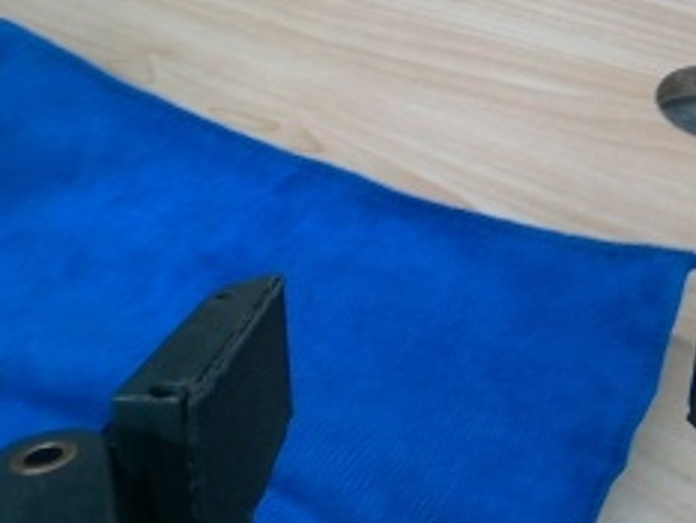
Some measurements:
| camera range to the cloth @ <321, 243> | 24.1 cm |
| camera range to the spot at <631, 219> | 23.1 cm |
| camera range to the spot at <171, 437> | 6.9 cm |
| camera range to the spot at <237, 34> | 33.6 cm |
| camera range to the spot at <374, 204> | 24.7 cm |
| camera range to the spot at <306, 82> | 30.6 cm |
